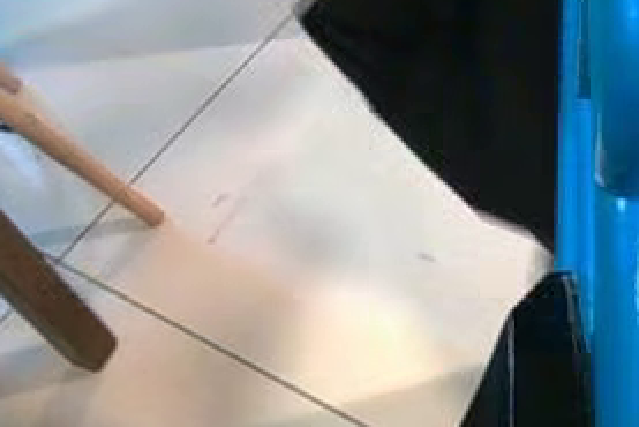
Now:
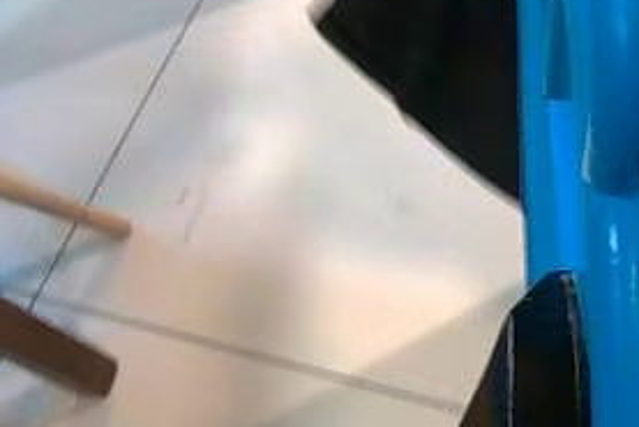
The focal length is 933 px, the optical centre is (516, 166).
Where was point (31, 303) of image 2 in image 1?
[53, 264]
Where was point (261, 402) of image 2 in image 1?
[247, 412]
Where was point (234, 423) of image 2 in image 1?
[213, 426]
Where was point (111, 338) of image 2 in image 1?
[118, 316]
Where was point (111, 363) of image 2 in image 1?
[112, 340]
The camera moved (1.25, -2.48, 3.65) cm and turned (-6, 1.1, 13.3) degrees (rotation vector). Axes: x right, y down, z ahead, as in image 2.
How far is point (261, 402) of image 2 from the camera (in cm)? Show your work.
Same point in image 1: (247, 412)
Lens distortion: small
Without the rotation = (247, 412) rotated by (6, -1.1, -13.3) degrees = (286, 367)
Shift in y = 367 - 402 = -35 px
Pixels from centre = 367 - 166 = 201 px
Depth = (focal length * move down - pixels from centre * move ahead) / shift = (933 * (-2.48) - 201 * 3.65) / (-35) = (-2313.84 - 733.65) / (-35) = -3047.49 / (-35) = 87.1 cm
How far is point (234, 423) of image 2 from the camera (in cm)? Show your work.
Same point in image 1: (213, 426)
Lens distortion: small
Without the rotation = (213, 426) rotated by (6, -1.1, -13.3) degrees = (257, 388)
Shift in y = 388 - 423 = -35 px
Pixels from centre = 388 - 166 = 222 px
Depth = (focal length * move down - pixels from centre * move ahead) / shift = (933 * (-2.48) - 222 * 3.65) / (-35) = (-2313.84 - 810.3) / (-35) = -3124.14 / (-35) = 89.3 cm
